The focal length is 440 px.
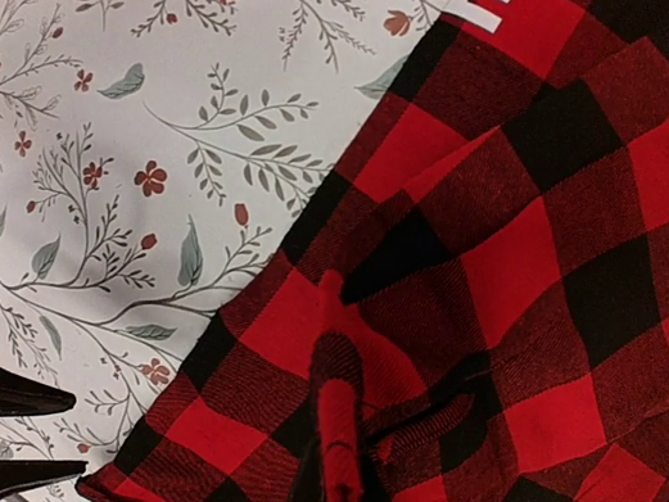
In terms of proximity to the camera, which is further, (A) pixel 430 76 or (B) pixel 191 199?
(B) pixel 191 199

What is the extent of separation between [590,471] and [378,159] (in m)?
0.18

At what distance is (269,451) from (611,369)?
15.8cm

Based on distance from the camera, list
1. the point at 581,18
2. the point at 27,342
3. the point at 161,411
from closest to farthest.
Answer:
the point at 581,18 < the point at 161,411 < the point at 27,342

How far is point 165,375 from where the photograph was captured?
0.20 meters

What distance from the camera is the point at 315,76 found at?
171mm

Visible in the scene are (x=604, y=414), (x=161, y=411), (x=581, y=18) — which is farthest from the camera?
(x=161, y=411)

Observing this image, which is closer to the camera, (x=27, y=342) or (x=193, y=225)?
(x=193, y=225)

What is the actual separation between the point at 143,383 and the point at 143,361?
13 millimetres

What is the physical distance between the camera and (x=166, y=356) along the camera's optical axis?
0.20 m

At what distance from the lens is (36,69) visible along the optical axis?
18.9cm

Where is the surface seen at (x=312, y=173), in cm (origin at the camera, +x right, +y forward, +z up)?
(-0.9, 17.8, 3.2)

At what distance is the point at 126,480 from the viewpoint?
19.8 centimetres

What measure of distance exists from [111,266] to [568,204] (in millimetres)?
207

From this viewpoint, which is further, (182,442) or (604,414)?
(182,442)

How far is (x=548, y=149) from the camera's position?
0.14 m

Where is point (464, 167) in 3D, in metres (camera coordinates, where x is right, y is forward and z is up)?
(0.046, 0.149, 0.029)

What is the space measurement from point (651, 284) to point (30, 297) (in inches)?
12.27

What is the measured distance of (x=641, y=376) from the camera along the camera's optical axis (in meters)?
0.15

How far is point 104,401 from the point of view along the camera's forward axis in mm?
212

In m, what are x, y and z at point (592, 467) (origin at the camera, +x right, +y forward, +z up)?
(0.126, 0.172, -0.108)

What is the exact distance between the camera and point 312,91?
0.17 m

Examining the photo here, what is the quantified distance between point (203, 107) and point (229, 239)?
0.196 feet
